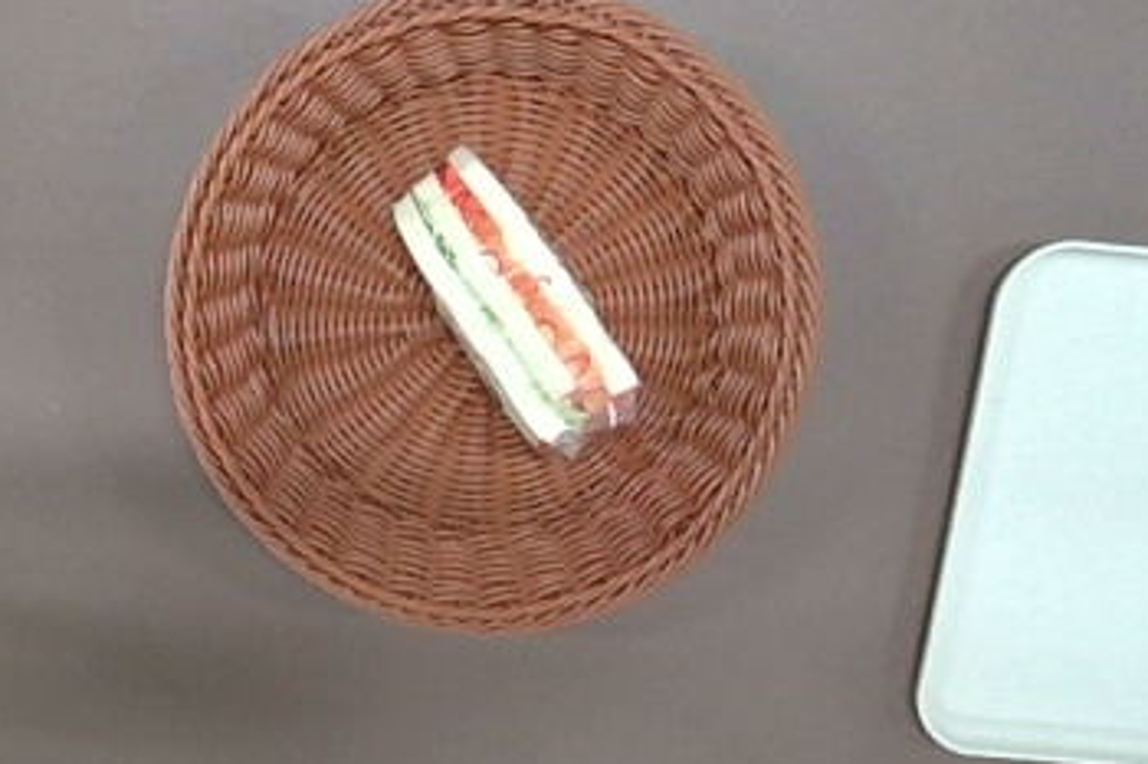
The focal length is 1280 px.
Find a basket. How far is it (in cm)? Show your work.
Pixel: (355, 437)
Edges: (168, 306), (815, 306)
Span in the image = 815 - 168 = 647 px
Actual span: about 28.9 cm
Depth = focal length * actual span / span in the image = 1280 * 28.9 / 647 = 57.2 cm
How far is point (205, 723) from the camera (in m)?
0.682
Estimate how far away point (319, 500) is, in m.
0.626
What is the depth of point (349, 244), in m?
0.610
